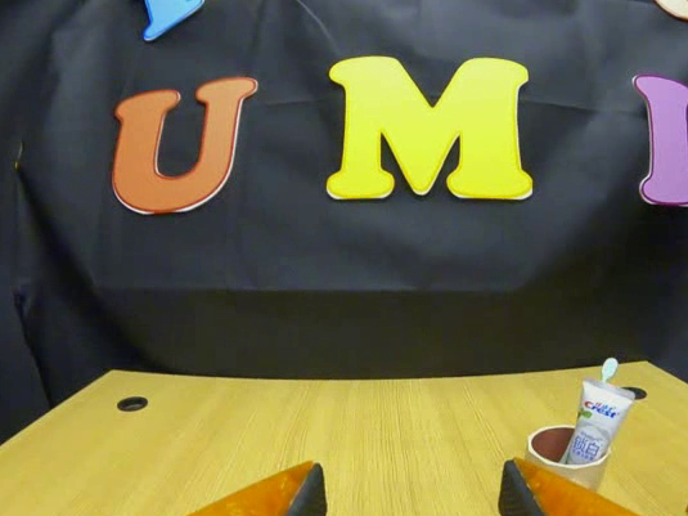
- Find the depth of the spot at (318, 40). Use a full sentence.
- Along the camera's viewing axis, the spot at (318, 40) is 0.52 m out.
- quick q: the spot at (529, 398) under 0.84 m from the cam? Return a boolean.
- true
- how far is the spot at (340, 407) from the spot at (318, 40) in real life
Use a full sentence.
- The Euclidean distance from the spot at (318, 40) to the spot at (340, 407) measures 0.61 m.
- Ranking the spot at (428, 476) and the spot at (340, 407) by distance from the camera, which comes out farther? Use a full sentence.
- Of the spot at (428, 476) and the spot at (340, 407), the one farther from the camera is the spot at (340, 407).
